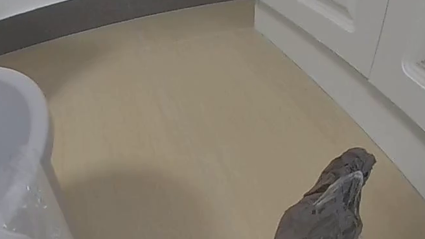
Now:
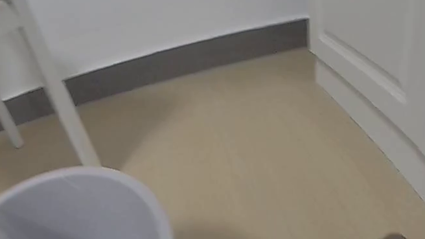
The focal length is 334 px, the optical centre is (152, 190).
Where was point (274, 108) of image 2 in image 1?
[209, 52]
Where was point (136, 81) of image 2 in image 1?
[61, 28]
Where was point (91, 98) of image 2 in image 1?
[10, 49]
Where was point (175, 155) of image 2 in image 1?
[99, 98]
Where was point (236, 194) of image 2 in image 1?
[164, 135]
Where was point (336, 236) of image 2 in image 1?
[279, 176]
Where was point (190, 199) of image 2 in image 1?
[113, 142]
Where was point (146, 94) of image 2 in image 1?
[71, 42]
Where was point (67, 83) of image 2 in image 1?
out of view
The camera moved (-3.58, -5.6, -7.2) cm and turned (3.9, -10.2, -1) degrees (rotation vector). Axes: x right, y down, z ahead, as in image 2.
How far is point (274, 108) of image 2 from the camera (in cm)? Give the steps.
In image 1: (209, 52)
Lens distortion: too large to triangulate
Depth by eye: about 73.3 cm
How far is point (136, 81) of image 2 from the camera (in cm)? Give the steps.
In image 1: (61, 28)
Lens distortion: too large to triangulate
Depth by eye: about 95.3 cm
